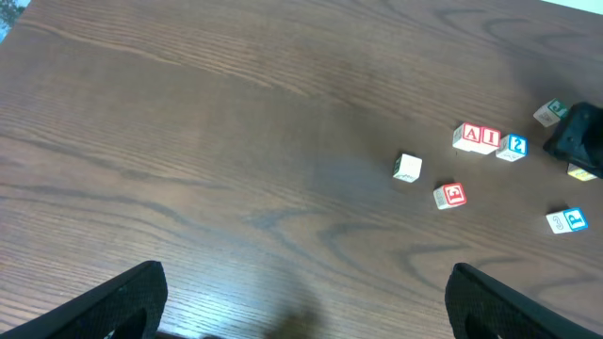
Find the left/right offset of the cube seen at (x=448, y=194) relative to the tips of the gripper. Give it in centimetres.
20.8 cm right
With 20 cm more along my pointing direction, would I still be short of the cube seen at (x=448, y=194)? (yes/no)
yes
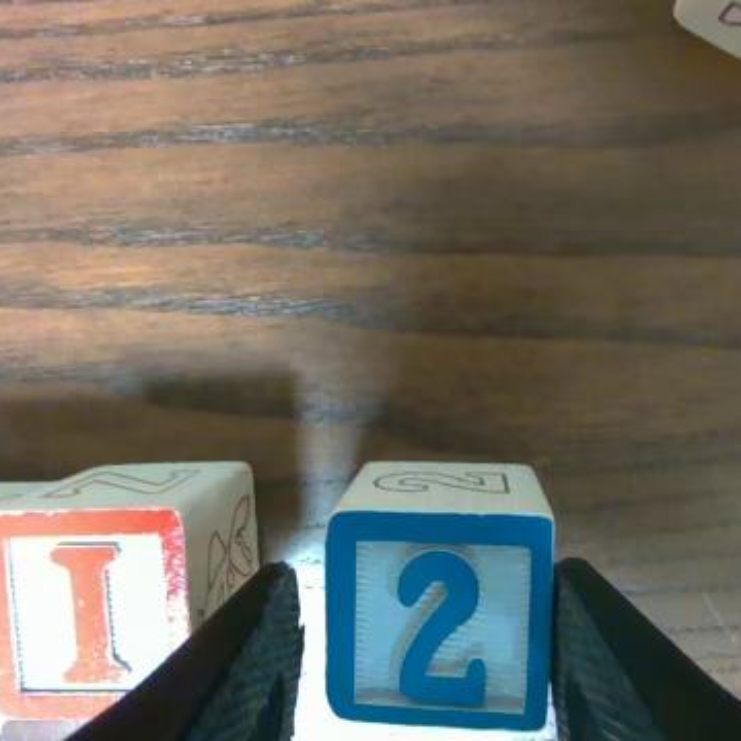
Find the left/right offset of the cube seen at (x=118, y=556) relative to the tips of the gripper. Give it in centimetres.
4.0 cm left
